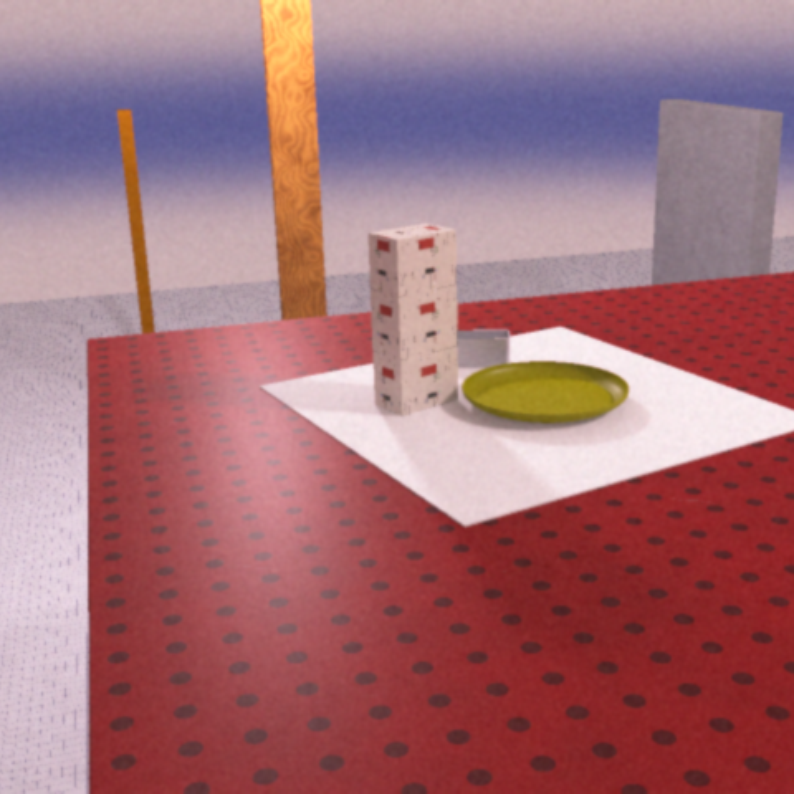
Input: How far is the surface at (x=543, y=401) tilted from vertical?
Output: About 90°
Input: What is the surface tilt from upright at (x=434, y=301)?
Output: About 0°
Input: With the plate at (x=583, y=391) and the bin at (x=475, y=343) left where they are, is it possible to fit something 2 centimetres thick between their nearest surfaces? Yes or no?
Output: Yes
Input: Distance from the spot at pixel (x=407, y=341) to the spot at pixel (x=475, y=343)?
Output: About 18 centimetres
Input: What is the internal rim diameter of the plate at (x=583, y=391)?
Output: About 17 centimetres
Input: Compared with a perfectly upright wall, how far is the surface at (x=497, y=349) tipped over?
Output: About 0°
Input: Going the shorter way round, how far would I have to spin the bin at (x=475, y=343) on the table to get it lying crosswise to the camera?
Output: About 3°
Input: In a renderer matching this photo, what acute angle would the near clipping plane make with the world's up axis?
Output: About 19°
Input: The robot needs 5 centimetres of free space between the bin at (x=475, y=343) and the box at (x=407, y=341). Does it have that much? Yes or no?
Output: Yes
